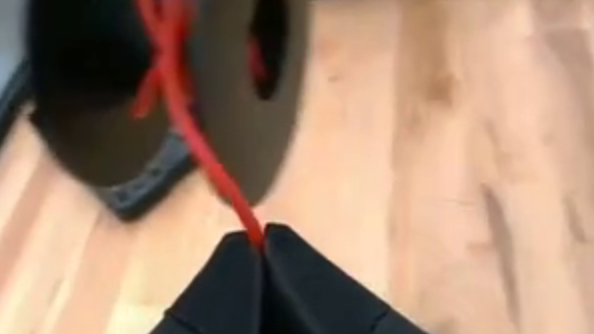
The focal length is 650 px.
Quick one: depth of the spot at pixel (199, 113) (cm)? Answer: 10.6 centimeters
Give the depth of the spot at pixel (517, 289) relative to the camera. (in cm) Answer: 37.8 centimeters
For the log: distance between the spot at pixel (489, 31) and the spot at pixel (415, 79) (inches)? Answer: 2.8 inches
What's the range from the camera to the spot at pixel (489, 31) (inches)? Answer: 20.5 inches
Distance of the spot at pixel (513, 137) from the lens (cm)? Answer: 44.7 centimeters
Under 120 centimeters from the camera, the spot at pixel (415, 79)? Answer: Yes
